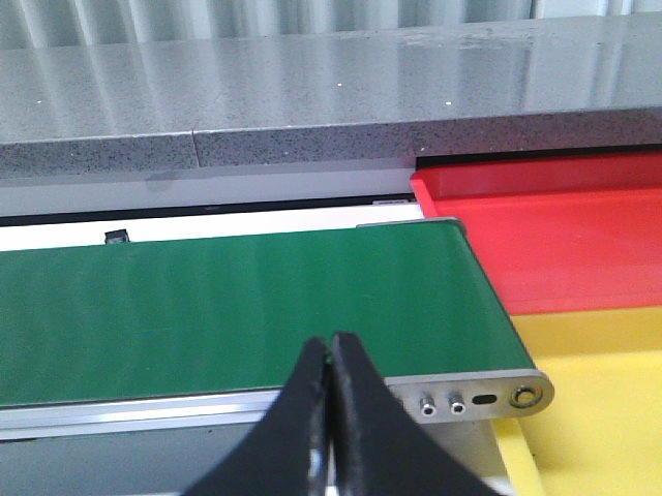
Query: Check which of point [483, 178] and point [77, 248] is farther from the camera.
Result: point [483, 178]
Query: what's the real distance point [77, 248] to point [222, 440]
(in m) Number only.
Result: 0.192
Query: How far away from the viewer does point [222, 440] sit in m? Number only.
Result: 0.252
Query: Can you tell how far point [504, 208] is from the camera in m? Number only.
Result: 0.524
